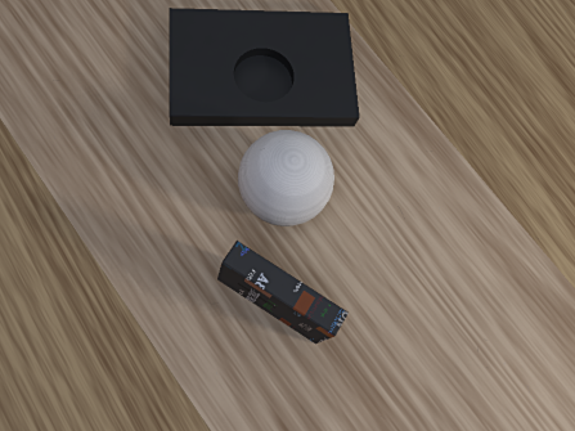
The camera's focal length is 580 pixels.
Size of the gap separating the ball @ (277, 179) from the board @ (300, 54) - 2.2 cm
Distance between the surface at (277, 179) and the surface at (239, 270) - 5.4 cm
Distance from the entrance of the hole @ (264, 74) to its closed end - 0.9 cm
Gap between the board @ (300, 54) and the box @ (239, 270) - 9.0 cm
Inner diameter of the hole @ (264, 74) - 4.0 cm
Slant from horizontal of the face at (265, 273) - 0°
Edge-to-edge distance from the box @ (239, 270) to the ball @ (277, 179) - 2.5 cm
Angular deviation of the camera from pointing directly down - 20°
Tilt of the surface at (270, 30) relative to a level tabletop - 0°
